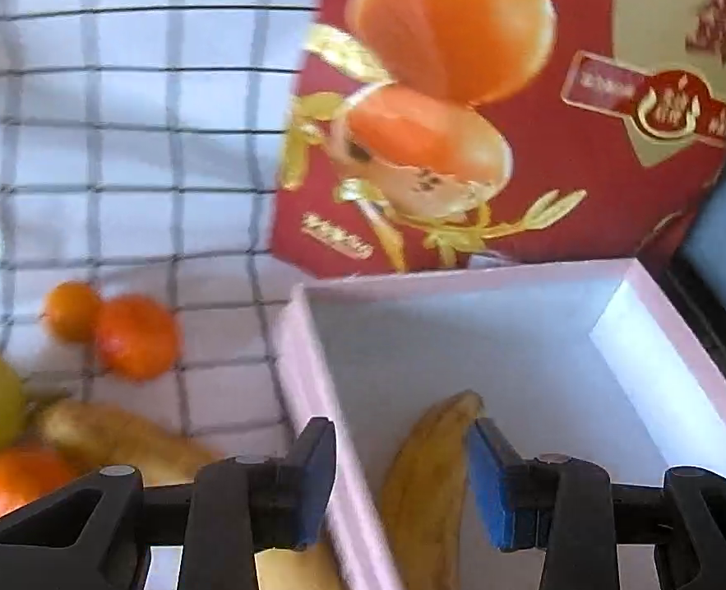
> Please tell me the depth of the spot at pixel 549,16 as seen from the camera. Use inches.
9.1 in
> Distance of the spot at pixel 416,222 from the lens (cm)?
30.5 cm
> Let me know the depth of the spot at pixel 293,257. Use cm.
35.5 cm
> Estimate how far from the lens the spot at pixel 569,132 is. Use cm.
26.8 cm
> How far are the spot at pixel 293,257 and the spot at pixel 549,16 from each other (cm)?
19.5 cm
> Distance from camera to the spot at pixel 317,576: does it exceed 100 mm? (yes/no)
Yes
